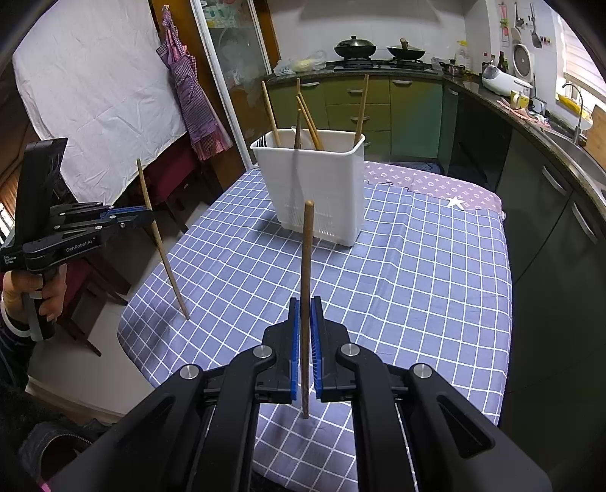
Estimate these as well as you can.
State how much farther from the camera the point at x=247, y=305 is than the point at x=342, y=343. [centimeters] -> 23.4
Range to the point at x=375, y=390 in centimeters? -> 5.6
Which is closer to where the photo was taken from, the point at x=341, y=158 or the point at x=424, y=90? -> point at x=341, y=158
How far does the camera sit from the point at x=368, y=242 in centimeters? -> 34.8
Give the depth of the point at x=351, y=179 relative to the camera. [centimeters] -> 25.5
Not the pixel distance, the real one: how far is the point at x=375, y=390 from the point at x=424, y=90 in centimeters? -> 181.1
